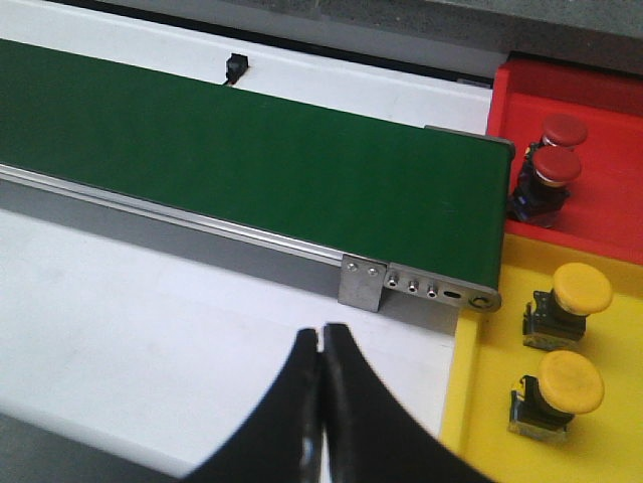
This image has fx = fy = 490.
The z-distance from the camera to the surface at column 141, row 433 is 35 cm.
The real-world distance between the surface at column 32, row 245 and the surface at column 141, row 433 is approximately 21 cm.
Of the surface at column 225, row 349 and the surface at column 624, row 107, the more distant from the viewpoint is the surface at column 624, row 107.
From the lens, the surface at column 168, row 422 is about 35 cm away.
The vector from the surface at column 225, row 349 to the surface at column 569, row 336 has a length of 25 cm.
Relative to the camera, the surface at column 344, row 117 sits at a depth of 44 cm.
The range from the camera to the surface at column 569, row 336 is 36 cm.
